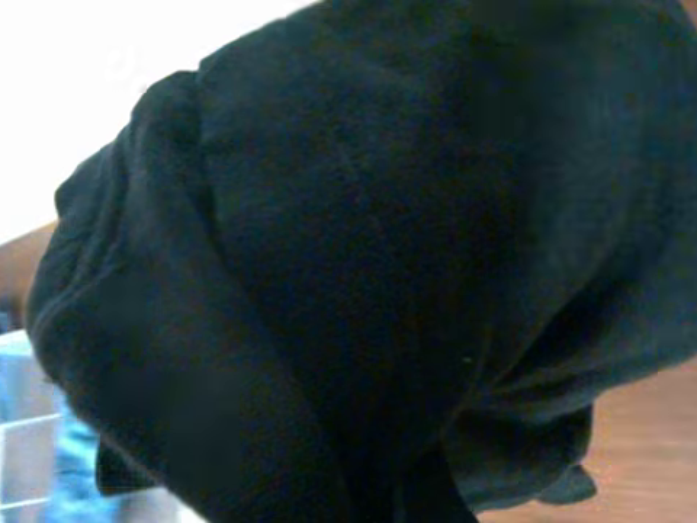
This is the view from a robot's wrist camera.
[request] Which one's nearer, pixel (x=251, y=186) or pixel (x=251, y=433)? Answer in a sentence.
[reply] Pixel (x=251, y=433) sits closer.
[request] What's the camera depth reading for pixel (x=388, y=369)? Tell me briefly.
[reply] Maybe 3.3 in.
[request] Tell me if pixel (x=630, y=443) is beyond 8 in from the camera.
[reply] yes
